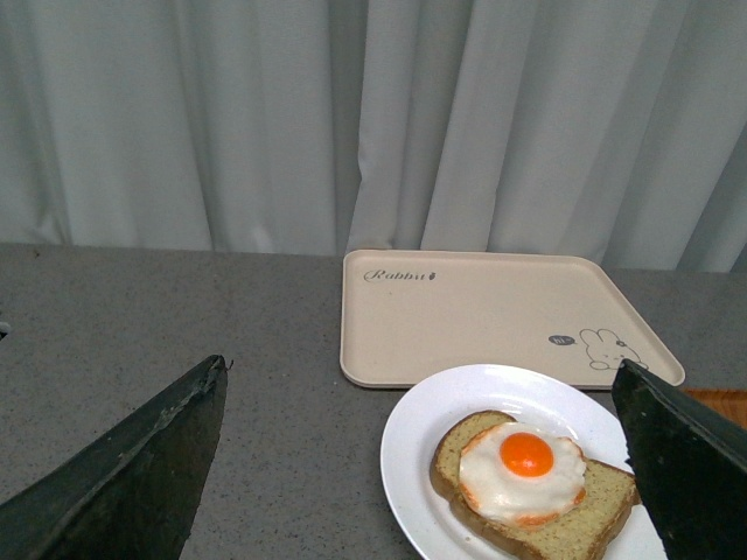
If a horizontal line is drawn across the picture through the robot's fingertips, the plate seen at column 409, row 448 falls below it.
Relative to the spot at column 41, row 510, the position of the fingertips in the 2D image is higher.
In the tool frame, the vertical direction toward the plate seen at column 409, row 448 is down.
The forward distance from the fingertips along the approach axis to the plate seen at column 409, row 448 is 0.189 metres.
